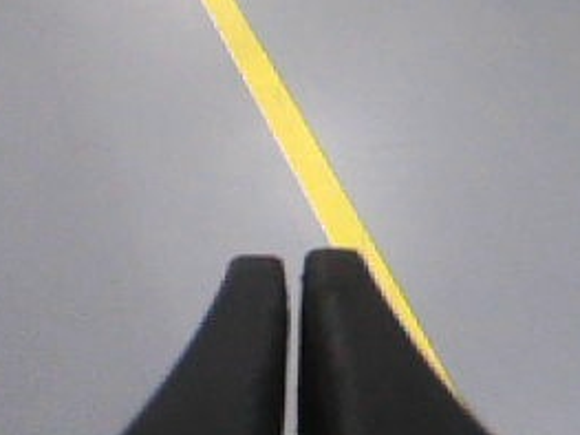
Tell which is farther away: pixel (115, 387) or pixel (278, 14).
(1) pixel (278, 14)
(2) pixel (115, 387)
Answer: 1
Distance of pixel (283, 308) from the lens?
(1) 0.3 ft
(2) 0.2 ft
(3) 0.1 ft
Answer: 1
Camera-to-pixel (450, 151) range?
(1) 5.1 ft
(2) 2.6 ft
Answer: 1
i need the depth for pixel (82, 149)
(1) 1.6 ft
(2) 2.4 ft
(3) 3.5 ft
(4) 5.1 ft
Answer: 4
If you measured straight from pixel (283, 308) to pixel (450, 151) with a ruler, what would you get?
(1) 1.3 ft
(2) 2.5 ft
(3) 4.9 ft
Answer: 3
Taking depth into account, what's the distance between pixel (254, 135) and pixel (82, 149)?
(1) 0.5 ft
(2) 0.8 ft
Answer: 2
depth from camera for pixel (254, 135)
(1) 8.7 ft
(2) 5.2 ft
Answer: 2
